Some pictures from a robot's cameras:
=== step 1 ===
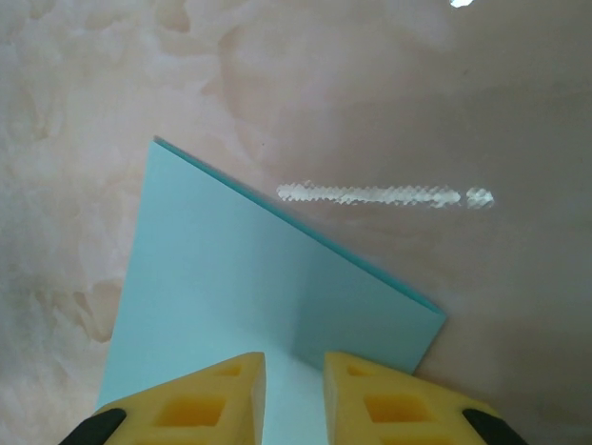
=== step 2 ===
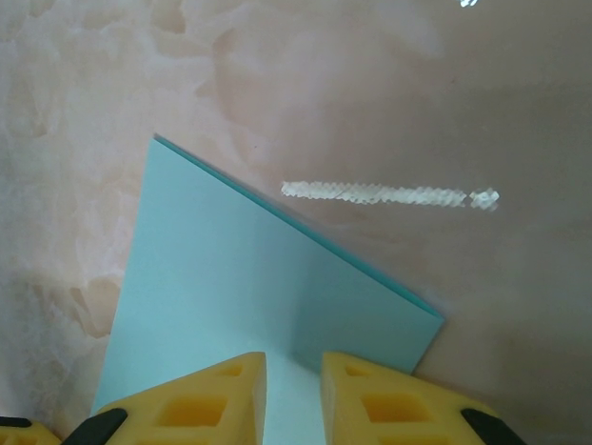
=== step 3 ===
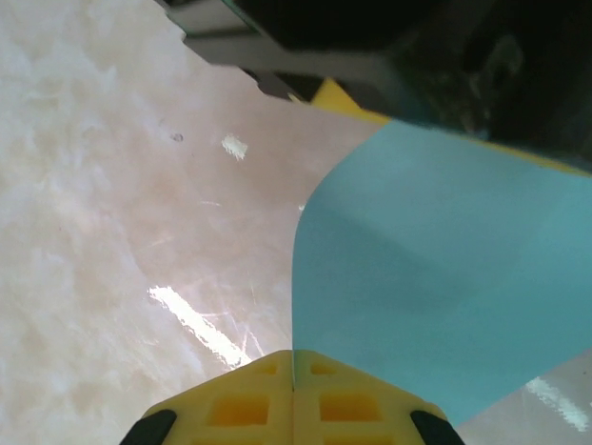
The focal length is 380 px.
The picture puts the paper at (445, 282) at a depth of 127 millimeters.
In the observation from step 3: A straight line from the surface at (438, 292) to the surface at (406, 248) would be 18 millimeters long.
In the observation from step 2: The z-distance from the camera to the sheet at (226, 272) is 107 millimeters.
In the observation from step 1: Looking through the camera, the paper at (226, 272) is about 108 millimeters away.
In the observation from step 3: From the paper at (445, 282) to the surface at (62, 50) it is 189 millimeters.
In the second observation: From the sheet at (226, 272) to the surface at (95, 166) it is 69 millimeters.
